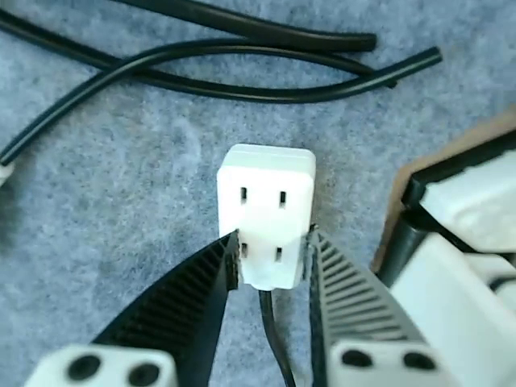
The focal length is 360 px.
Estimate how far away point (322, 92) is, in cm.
13.2
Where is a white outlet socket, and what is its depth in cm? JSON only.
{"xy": [266, 189], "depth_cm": 13.2}
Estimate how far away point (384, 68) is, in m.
0.131
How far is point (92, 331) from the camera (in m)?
0.180
